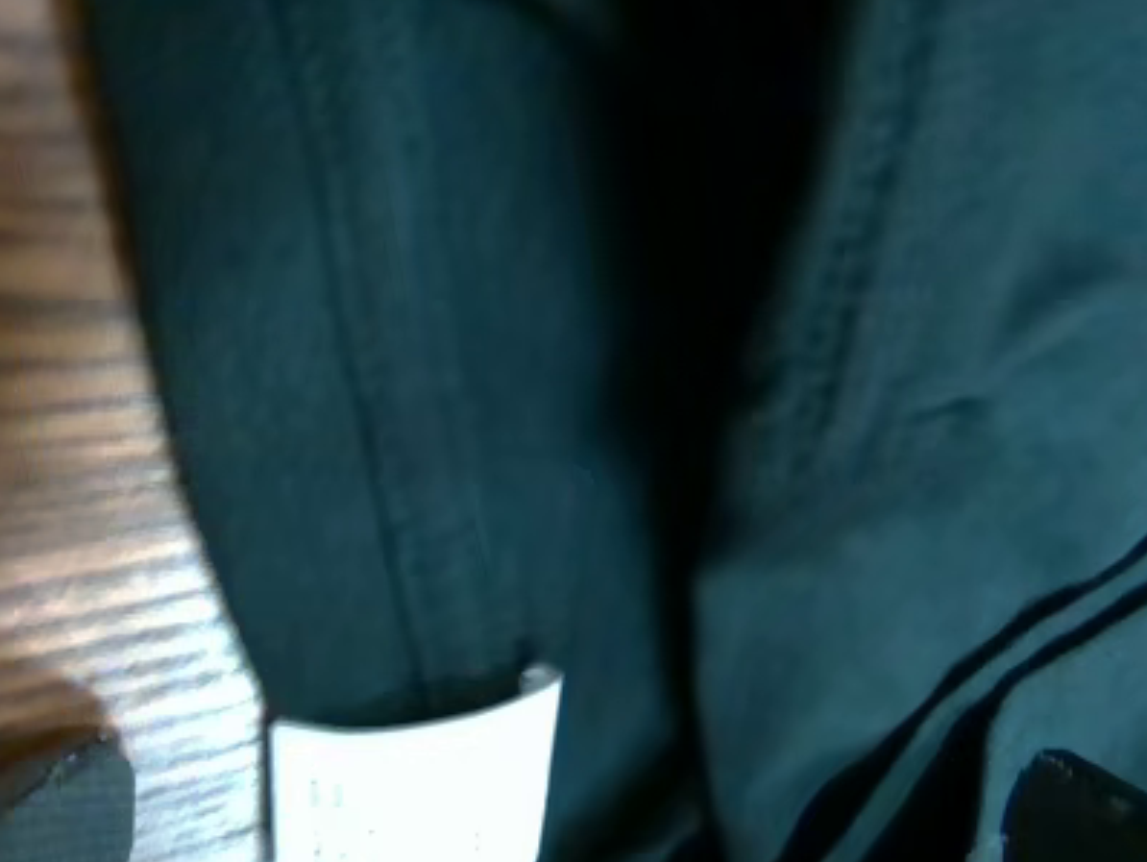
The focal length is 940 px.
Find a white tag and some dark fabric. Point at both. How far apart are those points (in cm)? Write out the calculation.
White tag: pixel (410, 805), depth ≈ 10.6 cm
Dark fabric: pixel (814, 321), depth ≈ 9.6 cm
Gap across the image ≈ 6.9 cm
Depth gap = 10.6 - 9.6 = 1.0 cm
Distance = sqrt(gap across the image^2 + depth gap^2) = sqrt(6.9^2 + 1.0^2) = 7.0 cm
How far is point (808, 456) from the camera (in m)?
0.103
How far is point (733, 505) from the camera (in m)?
0.104
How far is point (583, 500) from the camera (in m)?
0.106
